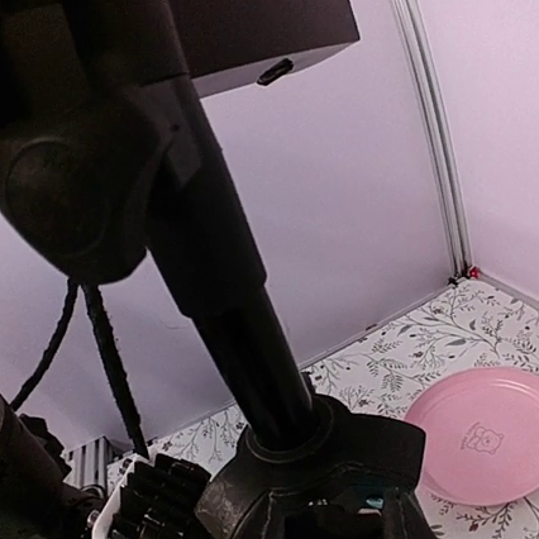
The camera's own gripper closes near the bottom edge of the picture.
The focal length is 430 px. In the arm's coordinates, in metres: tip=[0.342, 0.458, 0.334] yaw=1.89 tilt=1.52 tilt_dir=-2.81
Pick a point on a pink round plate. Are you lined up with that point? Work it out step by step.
Pink round plate: at (489, 435)
Where the gripper would land if lowered vertically: (333, 514)
Offset right in the image ≈ 0.095 m
Offset up in the image ≈ 0.263 m
Image right, in the arm's axes = (cos(yaw), sin(yaw)) = (cos(1.89), sin(1.89)) = (-0.314, 0.949)
Image up, in the arm's axes = (-sin(yaw), cos(yaw)) = (-0.949, -0.314)
Move = offset right × image right + offset up × image up = 0.095 × (-0.314, 0.949) + 0.263 × (-0.949, -0.314) = (-0.279, 0.008) m
New position = tip + move = (0.342, 0.458) + (-0.279, 0.008) = (0.063, 0.466) m
Length of the move = √((-0.279)² + 0.008²) = 0.279 m
Lined up (within 0.02 m)? 0.279 ≥ 0.02, so no
